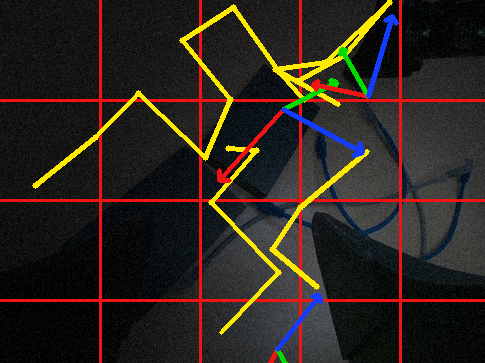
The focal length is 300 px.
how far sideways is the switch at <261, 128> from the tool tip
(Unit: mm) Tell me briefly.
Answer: About 28 millimeters to the right.
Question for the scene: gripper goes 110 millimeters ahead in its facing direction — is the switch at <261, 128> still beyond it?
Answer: yep
